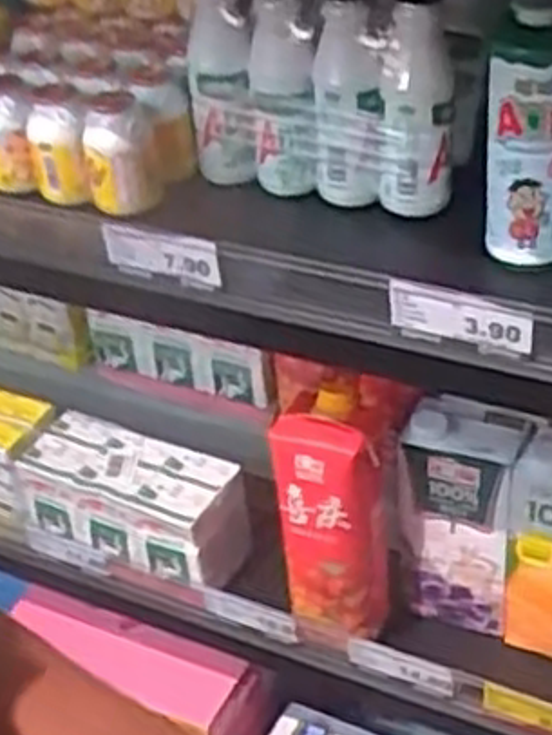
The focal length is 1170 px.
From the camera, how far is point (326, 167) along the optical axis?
835 millimetres

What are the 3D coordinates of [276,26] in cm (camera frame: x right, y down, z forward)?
(0.1, -22.9, 81.8)

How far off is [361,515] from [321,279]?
0.691 feet

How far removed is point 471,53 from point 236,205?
8.15 inches

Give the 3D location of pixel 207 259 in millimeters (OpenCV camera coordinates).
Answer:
(-44, -68, 765)

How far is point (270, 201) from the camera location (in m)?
0.894

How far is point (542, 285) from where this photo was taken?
0.765 meters

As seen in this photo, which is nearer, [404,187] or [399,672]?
[404,187]

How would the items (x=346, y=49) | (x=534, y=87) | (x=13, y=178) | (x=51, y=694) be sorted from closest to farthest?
1. (x=51, y=694)
2. (x=534, y=87)
3. (x=346, y=49)
4. (x=13, y=178)

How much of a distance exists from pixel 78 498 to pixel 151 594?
0.105 metres

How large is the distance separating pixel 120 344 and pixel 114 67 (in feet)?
0.883

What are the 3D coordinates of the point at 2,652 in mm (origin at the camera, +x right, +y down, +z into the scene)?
(-94, 98, 400)

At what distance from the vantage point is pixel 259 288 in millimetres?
766

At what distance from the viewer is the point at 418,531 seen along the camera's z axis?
0.920m

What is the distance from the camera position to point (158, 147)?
0.890m

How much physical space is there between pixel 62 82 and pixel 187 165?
110mm

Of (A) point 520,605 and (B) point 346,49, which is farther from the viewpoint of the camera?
(A) point 520,605

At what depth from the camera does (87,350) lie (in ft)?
3.645

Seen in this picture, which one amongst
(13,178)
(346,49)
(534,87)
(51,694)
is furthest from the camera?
(13,178)

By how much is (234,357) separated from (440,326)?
344 millimetres

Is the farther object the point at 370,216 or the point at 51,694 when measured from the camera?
the point at 370,216

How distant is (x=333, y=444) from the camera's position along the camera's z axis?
83.6cm

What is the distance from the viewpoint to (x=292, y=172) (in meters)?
0.853
